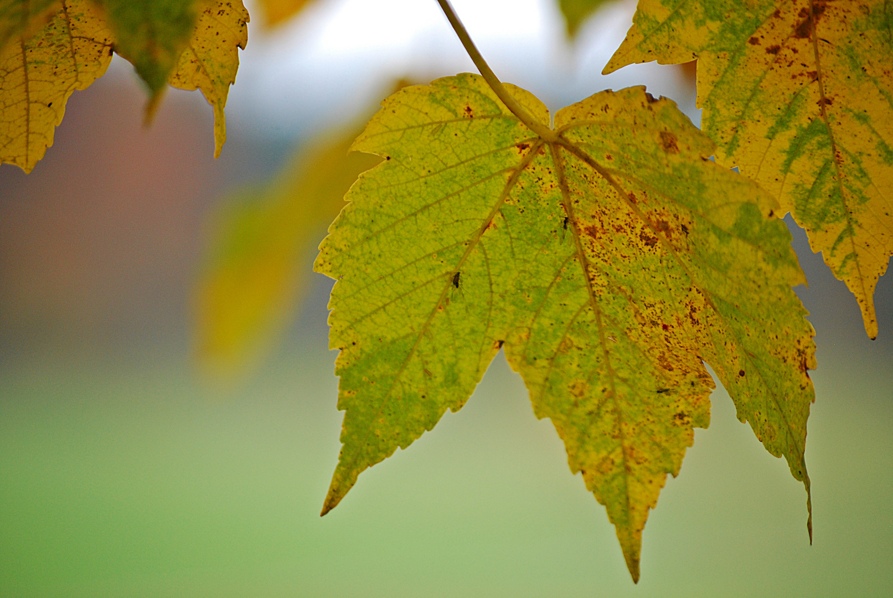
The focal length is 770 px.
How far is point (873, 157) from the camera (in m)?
0.161
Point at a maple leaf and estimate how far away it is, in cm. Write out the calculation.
Location: (560, 284)
Edge pixels: (336, 221), (810, 355)
Size in pixels = sqrt((810 - 336)**2 + (355 - 221)**2) = 493 px
True size ~ 11.0 cm
Distance = focal length * true size / size in pixels = 770 * 11.0 / 493 = 17.2 cm
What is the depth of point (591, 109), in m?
0.168
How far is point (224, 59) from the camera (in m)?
0.162
